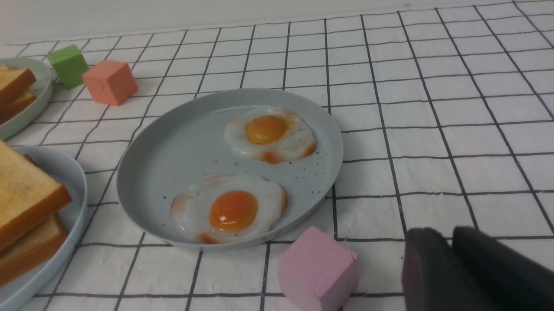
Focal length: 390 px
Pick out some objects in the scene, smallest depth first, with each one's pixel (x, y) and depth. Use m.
- pink block: [317, 272]; 0.219 m
- bread slice: [37, 246]; 0.280 m
- bread slice: [29, 196]; 0.284 m
- fried egg: [216, 209]; 0.294 m
- gray plate: [60, 166]; 0.350 m
- fried egg: [271, 135]; 0.350 m
- gray plate: [185, 145]; 0.367 m
- orange block: [108, 82]; 0.415 m
- bread slice: [13, 83]; 0.429 m
- green block: [68, 62]; 0.462 m
- gray plate: [43, 88]; 0.470 m

